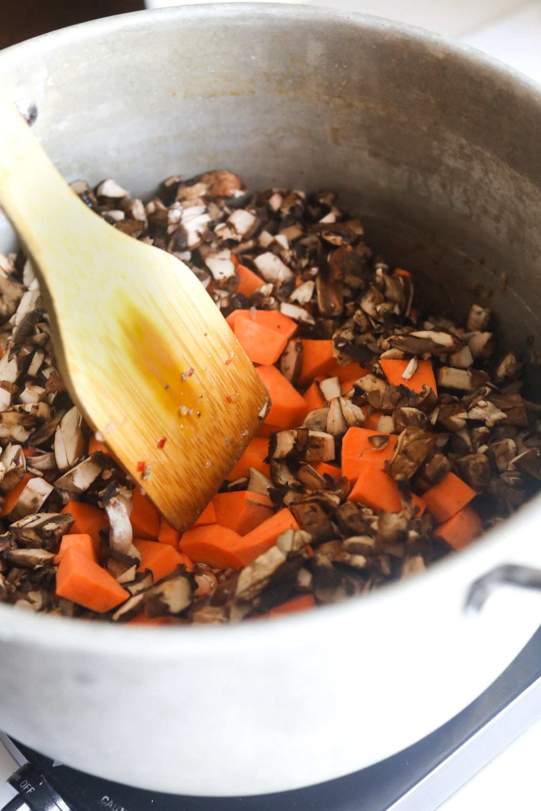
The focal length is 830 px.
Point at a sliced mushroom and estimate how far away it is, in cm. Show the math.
Pixel: (120, 521)
Edge pixels: (113, 482), (127, 559)
Apparent size = sqrt((127 - 113)^2 + (559 - 482)^2) = 78 px
Actual size ≈ 2.7 cm
Depth = focal length * actual size / apparent size = 830 * 2.7 / 78 = 28.7 cm
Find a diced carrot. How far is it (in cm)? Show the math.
Pixel: (380, 491)
Edge pixels: (357, 479), (422, 512)
Apparent size = sqrt((422 - 357)^2 + (512 - 479)^2) = 73 px
Actual size ≈ 2.4 cm
Depth = focal length * actual size / apparent size = 830 * 2.4 / 73 = 27.3 cm
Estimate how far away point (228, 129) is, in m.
0.33
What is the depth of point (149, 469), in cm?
27.6
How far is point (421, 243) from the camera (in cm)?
33.7
